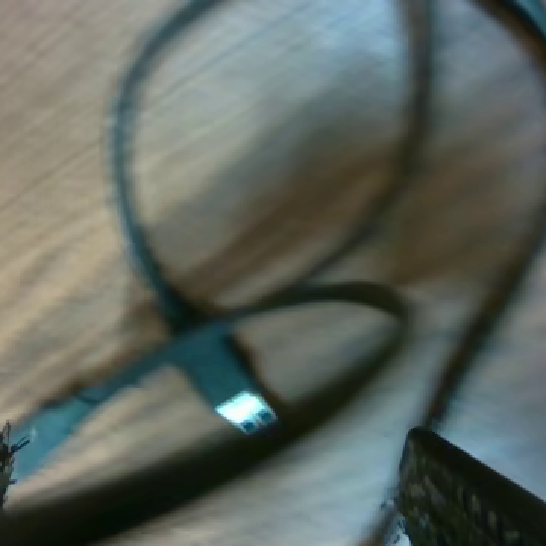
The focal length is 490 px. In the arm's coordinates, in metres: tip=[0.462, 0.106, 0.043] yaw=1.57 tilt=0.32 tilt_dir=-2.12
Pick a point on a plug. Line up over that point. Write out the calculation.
Plug: pixel (237, 402)
Spot straight below the gripper: (257, 351)
Error right in the picture ≈ -0.004 m
Error up in the picture ≈ -0.016 m
Picture right, in the arm's axes = (cos(yaw), sin(yaw)) = (cos(1.57), sin(1.57)) = (0.001, 1.000)
Picture up, in the arm's axes = (-sin(yaw), cos(yaw)) = (-1.000, 0.001)
Move = error right × picture right + error up × picture up = -0.004 × (0.001, 1.000) + (-0.016) × (-1.000, 0.001) = (0.016, -0.004) m
New position = tip + move = (0.462, 0.106) + (0.016, -0.004) = (0.478, 0.102) m
Length of the move = √(0.016² + (-0.004)²) = 0.016 m
Lined up already (within 0.02 m)? 0.016 < 0.02, so yes
